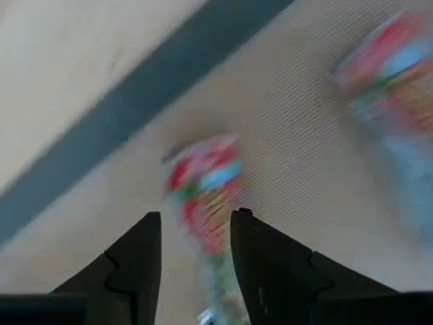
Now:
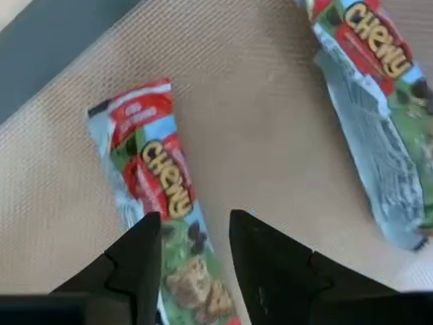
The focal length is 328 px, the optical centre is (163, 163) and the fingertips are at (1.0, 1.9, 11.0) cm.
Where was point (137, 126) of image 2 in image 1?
[200, 173]
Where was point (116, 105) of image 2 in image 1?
[184, 156]
